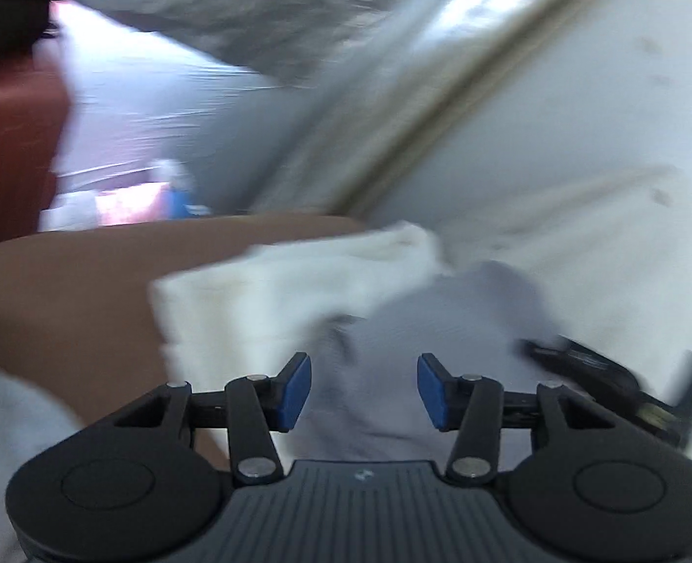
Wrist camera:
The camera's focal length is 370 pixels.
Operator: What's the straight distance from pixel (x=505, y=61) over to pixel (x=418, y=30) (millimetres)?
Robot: 243 millimetres.
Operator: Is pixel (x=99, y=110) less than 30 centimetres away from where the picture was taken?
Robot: No.
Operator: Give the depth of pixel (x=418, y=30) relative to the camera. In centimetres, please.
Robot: 63.5 centimetres.
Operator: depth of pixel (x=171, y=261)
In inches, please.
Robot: 9.5 inches.
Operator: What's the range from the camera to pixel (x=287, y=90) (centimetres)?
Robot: 66.3 centimetres.
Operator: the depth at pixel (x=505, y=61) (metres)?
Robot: 0.711 metres.
